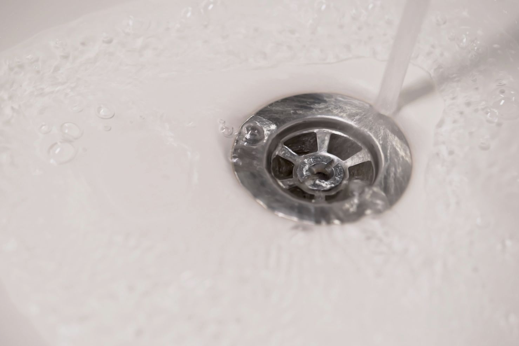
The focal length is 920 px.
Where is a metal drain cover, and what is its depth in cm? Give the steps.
Location: (323, 158)
Edges: (233, 151), (410, 166)
Size in pixels = sqrt((410 - 233)^2 + (166 - 151)^2) = 178 px
True size: about 6.4 cm
Depth = focal length * true size / size in pixels = 920 * 6.4 / 178 = 33.1 cm
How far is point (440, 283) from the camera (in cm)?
28.5
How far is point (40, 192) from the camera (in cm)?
30.0
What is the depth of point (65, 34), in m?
0.340
